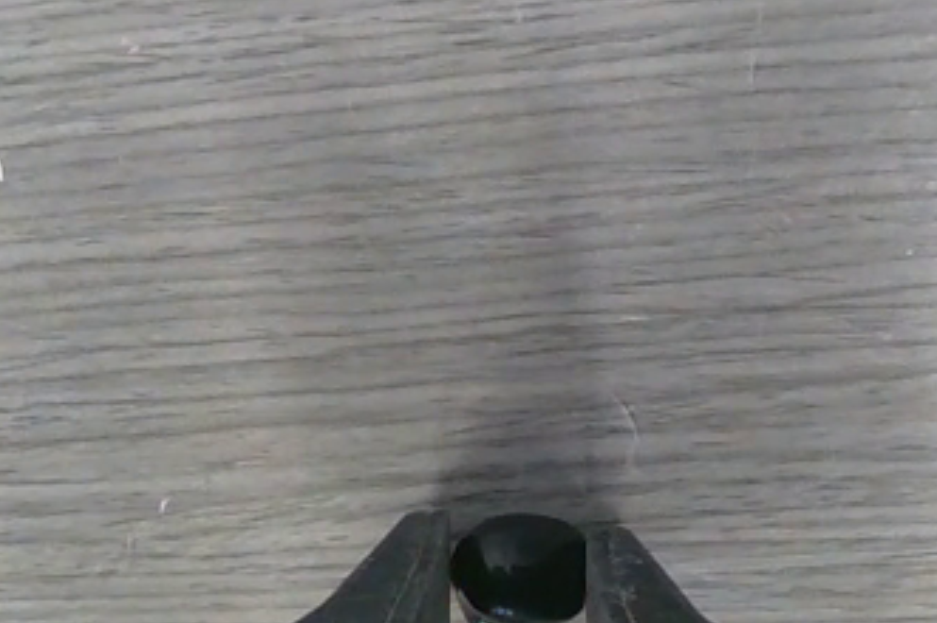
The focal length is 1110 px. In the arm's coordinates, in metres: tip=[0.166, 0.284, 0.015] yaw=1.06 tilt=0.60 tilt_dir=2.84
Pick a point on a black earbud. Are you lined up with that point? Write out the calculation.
Black earbud: pixel (519, 562)
Spot straight below the gripper: (513, 559)
Gap right in the image ≈ 0.001 m
Gap up in the image ≈ 0.002 m
Image right, in the arm's axes = (cos(yaw), sin(yaw)) = (cos(1.06), sin(1.06)) = (0.489, 0.872)
Image up, in the arm's axes = (-sin(yaw), cos(yaw)) = (-0.872, 0.489)
Move = gap right × image right + gap up × image up = 0.001 × (0.489, 0.872) + 0.002 × (-0.872, 0.489) = (-0.001, 0.002) m
New position = tip + move = (0.166, 0.284) + (-0.001, 0.002) = (0.165, 0.286) m
Distance to move = √((-0.001)² + 0.002²) = 0.002 m
Lined up (within 0.02 m)? 0.002 < 0.02, so yes
